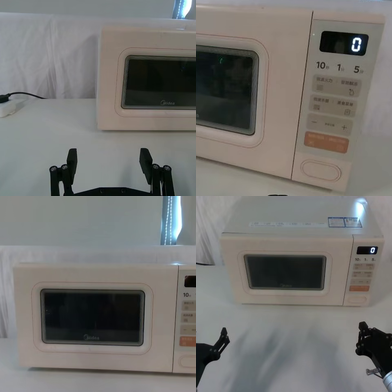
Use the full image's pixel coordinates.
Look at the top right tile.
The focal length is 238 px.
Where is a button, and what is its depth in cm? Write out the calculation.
Location: (321, 169)
Edge pixels: (300, 165), (341, 174)
Size in the image = √((341 - 300)² + (174 - 165)²) = 42 px
Real size ≈ 5.7 cm
Distance from the camera = focal length × real size / size in the image = 238 × 5.7 / 42 = 32.3 cm
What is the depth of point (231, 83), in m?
0.340
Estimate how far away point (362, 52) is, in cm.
26.9
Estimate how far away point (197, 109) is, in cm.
37.7
